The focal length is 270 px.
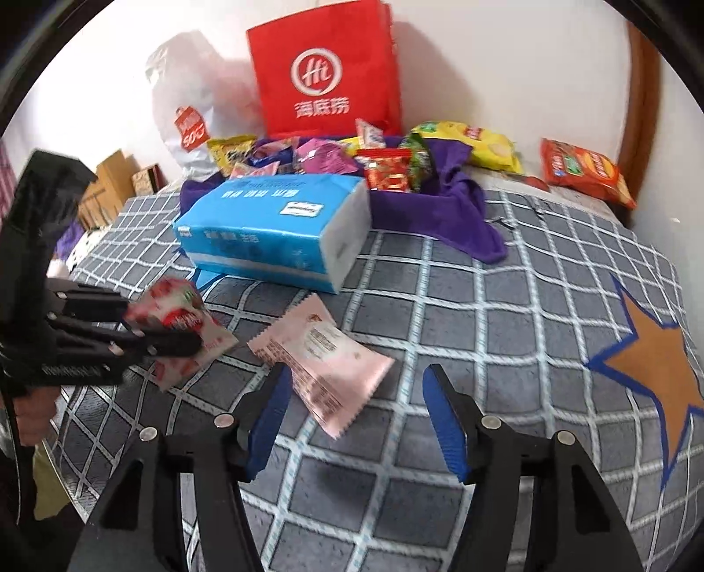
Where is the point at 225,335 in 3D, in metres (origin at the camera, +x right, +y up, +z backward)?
(-0.092, -0.025, -0.172)

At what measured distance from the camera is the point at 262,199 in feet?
0.607

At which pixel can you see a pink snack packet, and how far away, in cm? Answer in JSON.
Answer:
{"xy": [321, 365], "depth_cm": 14.0}

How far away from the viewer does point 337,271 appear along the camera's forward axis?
0.185 metres

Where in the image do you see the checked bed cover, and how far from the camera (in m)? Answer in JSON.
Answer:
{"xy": [506, 308], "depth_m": 0.167}

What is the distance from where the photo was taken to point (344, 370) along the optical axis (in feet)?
0.452

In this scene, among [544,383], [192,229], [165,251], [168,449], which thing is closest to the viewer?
[168,449]

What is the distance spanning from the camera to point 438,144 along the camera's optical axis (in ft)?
1.089

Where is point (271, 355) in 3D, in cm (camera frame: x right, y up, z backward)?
(-5.1, -3.3, -15.1)

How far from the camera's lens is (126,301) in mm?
144

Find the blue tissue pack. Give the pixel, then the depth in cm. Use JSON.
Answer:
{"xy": [273, 229], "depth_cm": 16.2}

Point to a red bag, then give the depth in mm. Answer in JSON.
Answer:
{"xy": [326, 71], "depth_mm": 300}

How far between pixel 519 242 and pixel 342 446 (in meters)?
0.216

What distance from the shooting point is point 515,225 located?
0.227 metres

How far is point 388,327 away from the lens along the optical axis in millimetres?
170

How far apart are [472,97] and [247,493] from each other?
1.898 ft

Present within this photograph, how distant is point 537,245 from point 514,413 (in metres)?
0.164

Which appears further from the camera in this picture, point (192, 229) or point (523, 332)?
point (192, 229)

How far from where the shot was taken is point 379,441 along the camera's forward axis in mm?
119

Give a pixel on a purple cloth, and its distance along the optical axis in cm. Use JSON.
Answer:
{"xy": [445, 211], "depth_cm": 20.7}

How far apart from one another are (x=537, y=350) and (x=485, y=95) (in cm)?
45.1

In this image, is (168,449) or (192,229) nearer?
(168,449)
